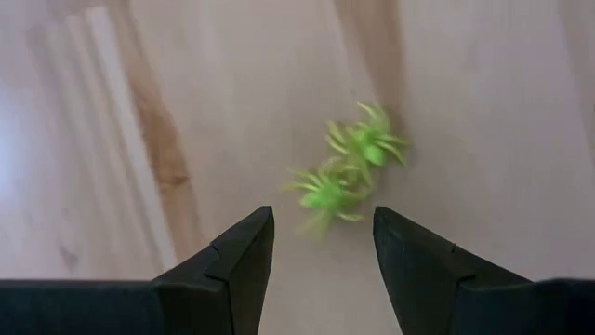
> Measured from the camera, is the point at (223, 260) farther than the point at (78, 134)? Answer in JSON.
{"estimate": false}
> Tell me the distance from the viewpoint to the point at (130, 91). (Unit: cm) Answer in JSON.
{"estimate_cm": 13.1}
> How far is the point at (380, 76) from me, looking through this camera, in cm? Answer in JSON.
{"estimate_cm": 12.5}
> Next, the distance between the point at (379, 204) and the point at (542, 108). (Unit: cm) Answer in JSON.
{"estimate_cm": 7.7}
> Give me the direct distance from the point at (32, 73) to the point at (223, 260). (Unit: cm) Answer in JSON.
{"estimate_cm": 13.8}
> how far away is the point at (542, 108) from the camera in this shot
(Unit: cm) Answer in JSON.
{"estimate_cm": 12.2}
